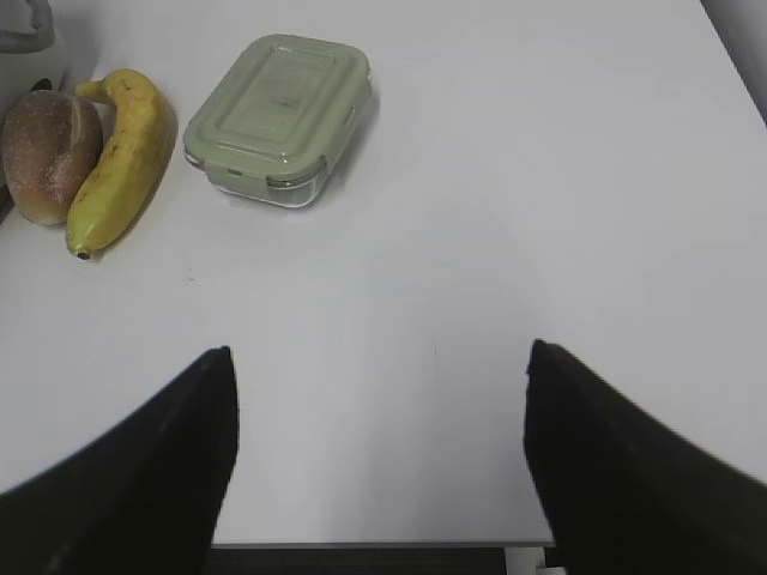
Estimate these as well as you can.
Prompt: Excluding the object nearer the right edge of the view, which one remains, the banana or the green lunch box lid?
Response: The banana

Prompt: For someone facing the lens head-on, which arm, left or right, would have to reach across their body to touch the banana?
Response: Left

